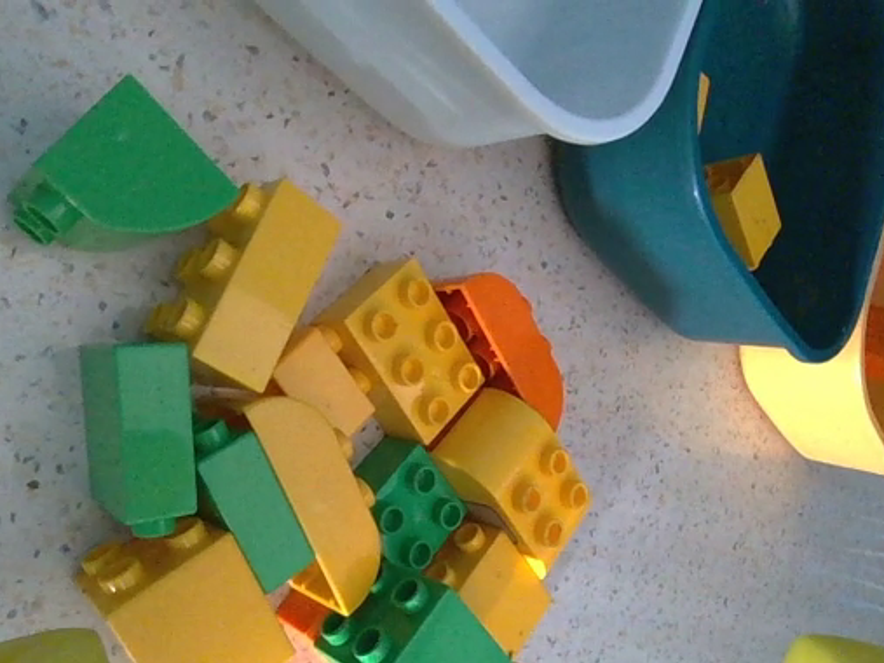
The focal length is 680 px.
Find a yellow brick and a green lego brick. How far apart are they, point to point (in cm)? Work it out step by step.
Yellow brick: pixel (178, 597), depth ≈ 15.1 cm
Green lego brick: pixel (124, 178), depth ≈ 13.7 cm
Difference across the image ≈ 8.9 cm
Depth difference = 15.1 - 13.7 = 1.4 cm
Distance = √(difference across the image² + depth difference²) = √(8.9² + 1.4²) = 9.0 cm
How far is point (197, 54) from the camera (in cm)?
17.5
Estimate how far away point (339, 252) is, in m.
0.206
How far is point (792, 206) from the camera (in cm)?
33.8
